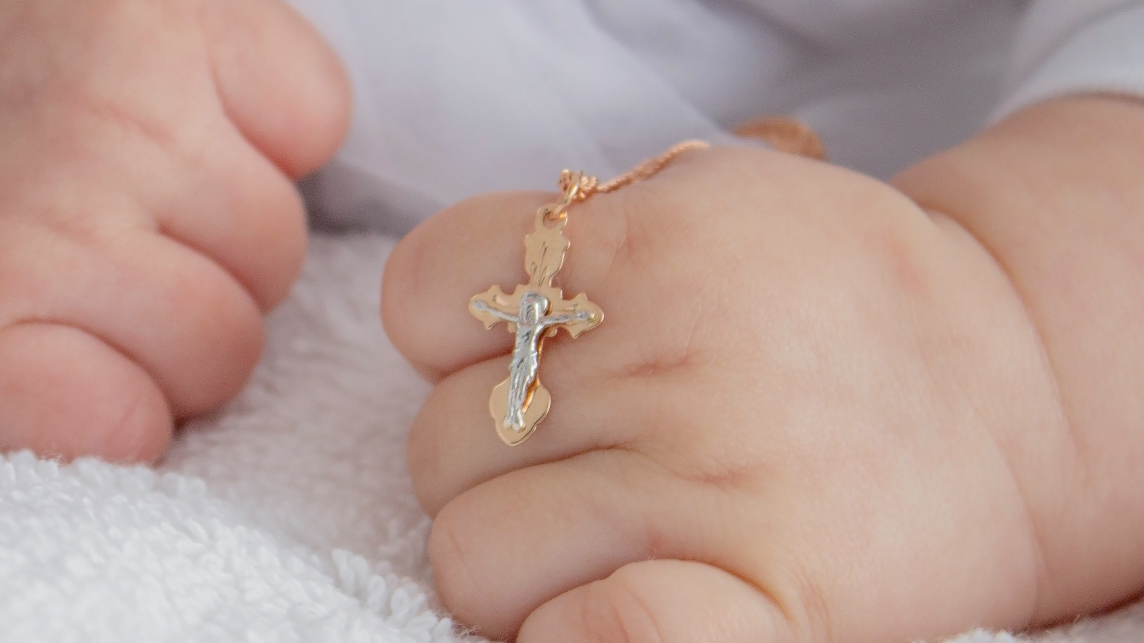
The camera sees the gold crucifix pendant at (534, 327) at a depth of 14.5 centimeters.
Looking through the camera, point (658, 354) is about 14.5 centimeters away.
The z-distance from the camera to point (1128, 7) is 17.3 centimeters.
The depth of point (130, 43) is 16.4 centimeters.
From the lens, point (409, 78) is about 18.8 centimeters away.
